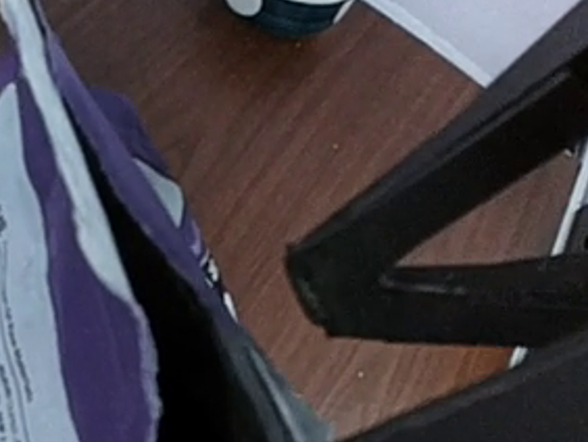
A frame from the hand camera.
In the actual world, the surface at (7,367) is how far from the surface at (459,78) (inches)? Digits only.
21.7
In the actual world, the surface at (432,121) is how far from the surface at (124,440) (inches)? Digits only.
20.2
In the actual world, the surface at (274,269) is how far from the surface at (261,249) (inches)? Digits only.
0.6
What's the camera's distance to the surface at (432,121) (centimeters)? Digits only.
57.6
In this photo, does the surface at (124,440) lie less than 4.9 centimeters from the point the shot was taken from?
nope
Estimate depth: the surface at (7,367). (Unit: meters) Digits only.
0.131
